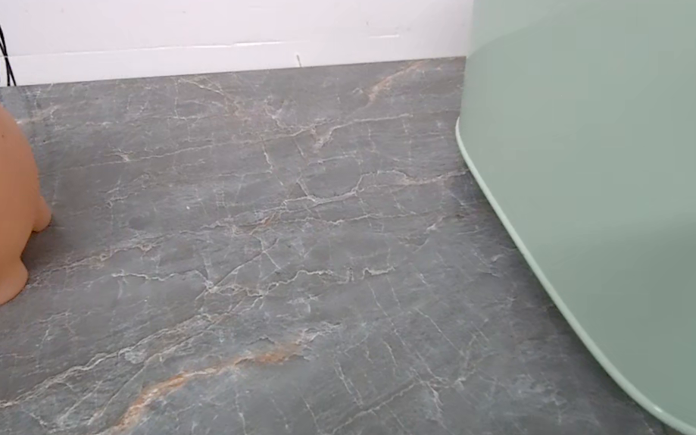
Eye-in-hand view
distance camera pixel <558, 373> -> Looks like 21.4 centimetres.
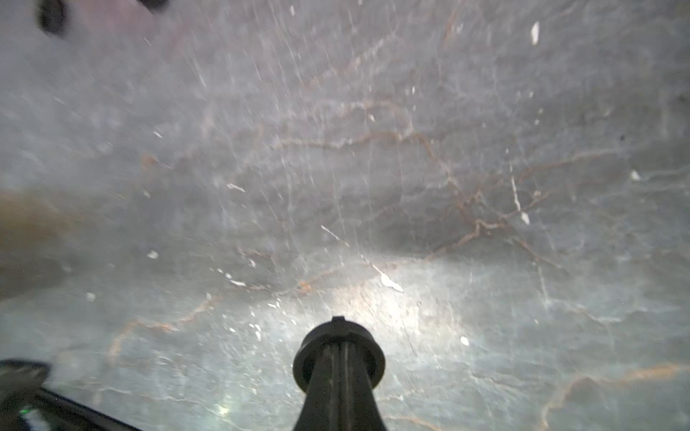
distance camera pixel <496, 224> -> Looks like 13.9 centimetres.
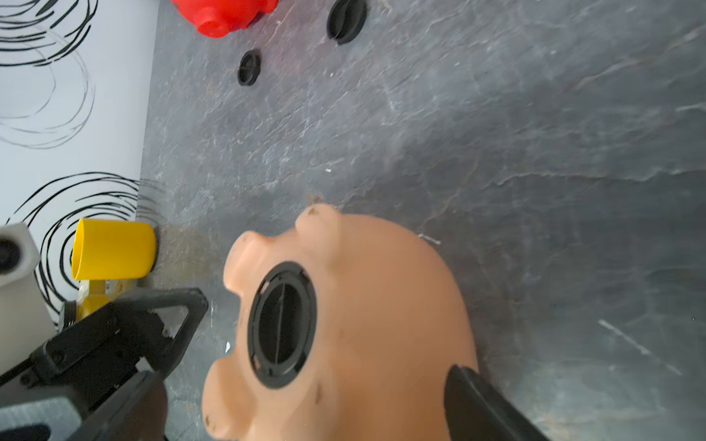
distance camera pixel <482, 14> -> Looks like 18.3 centimetres.
